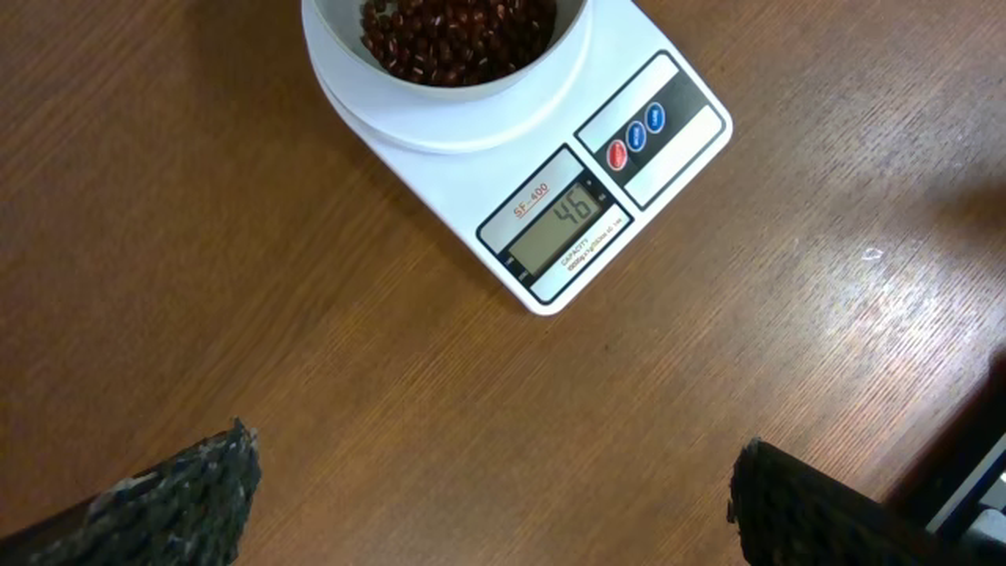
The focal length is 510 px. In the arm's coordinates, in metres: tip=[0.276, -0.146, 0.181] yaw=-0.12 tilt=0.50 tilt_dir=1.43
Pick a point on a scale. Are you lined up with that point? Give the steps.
Scale: pixel (546, 165)
Going straight down, the gripper lands at: (498, 357)
Error right in the picture ~ 0.024 m
Error up in the picture ~ 0.103 m
Picture right, in the arm's axes = (cos(yaw), sin(yaw)) = (cos(-0.12), sin(-0.12)) = (0.993, -0.120)
Picture up, in the arm's axes = (-sin(yaw), cos(yaw)) = (0.120, 0.993)
Move = error right * picture right + error up * picture up = 0.024 * (0.993, -0.120) + 0.103 * (0.120, 0.993) = (0.036, 0.099) m
New position = tip + move = (0.276, -0.146) + (0.036, 0.099) = (0.312, -0.047) m
Distance to move = sqrt(0.036**2 + 0.099**2) = 0.105 m
Lined up (within 0.02 m)? 0.105 >= 0.02, so no
